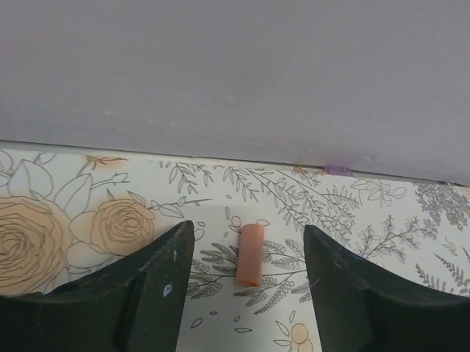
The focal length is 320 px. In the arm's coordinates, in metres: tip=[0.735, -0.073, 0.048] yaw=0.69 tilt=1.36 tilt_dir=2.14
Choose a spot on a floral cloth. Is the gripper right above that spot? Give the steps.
Floral cloth: pixel (76, 211)
Going straight down, the gripper lands at: (230, 240)
Error right in the image: about -0.072 m
Error up in the image: about 0.001 m
Image right, in the arm's axes = (cos(yaw), sin(yaw)) = (cos(0.69), sin(0.69)) = (0.771, 0.637)
Image up, in the arm's axes = (-sin(yaw), cos(yaw)) = (-0.637, 0.771)
Move = error right * image right + error up * image up = -0.072 * (0.771, 0.637) + 0.001 * (-0.637, 0.771) = (-0.056, -0.045) m
Goal = tip + move = (0.735, -0.073) + (-0.056, -0.045) = (0.679, -0.118) m
Distance to move = sqrt((-0.056)^2 + (-0.045)^2) = 0.072 m
Lined up (within 0.02 m)? 0.072 >= 0.02, so no
